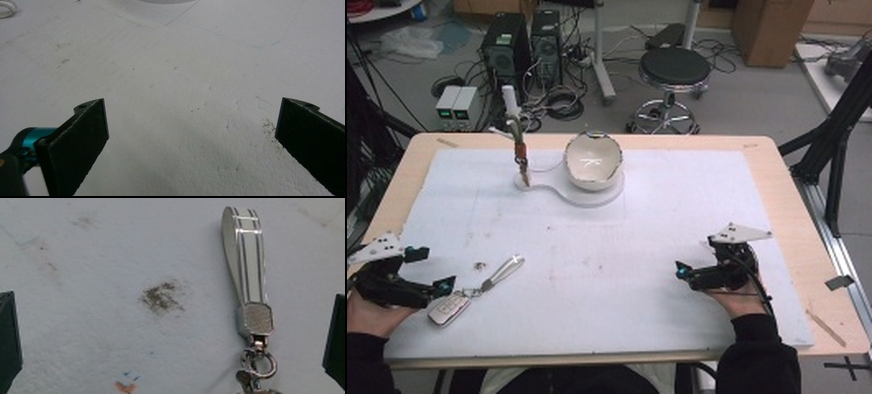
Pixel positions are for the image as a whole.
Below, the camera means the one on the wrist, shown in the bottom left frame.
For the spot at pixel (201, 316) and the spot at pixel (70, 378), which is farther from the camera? The spot at pixel (201, 316) is farther.
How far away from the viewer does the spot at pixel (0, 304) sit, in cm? Looks like 8.1 centimetres.
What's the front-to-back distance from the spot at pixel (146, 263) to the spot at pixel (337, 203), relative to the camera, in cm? About 7.7 centimetres.
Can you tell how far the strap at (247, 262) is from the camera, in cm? I'd say 18.5 centimetres.
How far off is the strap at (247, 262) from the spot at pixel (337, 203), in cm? roughly 13.3 centimetres
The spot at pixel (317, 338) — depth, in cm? It's 18.3 centimetres away.
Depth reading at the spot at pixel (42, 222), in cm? Around 19.3 centimetres.
